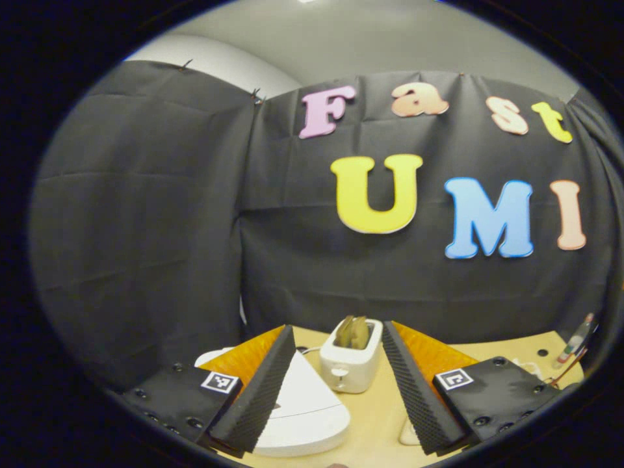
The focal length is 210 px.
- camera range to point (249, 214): 93.8 cm.
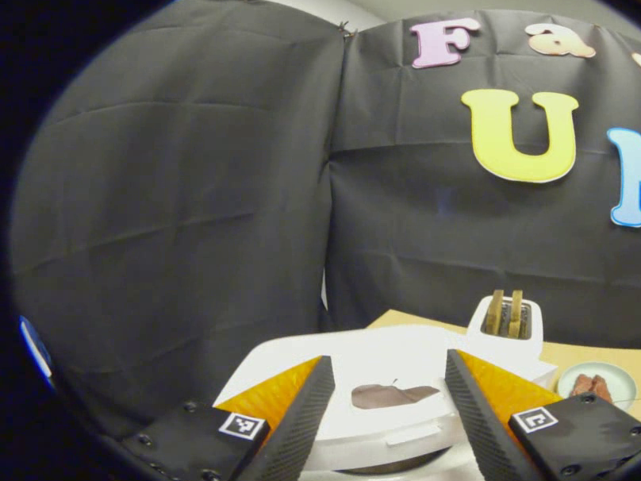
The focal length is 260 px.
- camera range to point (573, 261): 37.4 cm.
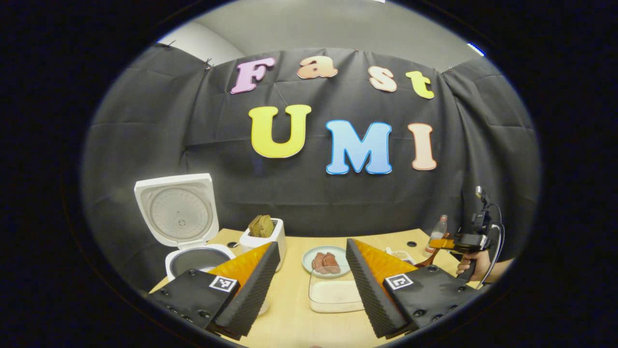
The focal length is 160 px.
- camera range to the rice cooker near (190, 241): 36.6 cm.
